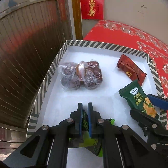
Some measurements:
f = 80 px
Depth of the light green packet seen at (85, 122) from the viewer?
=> Approximately 0.095 m
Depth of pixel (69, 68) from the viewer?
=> Approximately 0.122 m
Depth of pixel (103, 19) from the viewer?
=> Approximately 0.437 m
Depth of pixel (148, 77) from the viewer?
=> Approximately 0.155 m
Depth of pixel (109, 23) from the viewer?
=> Approximately 0.386 m
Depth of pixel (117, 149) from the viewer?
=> Approximately 0.039 m
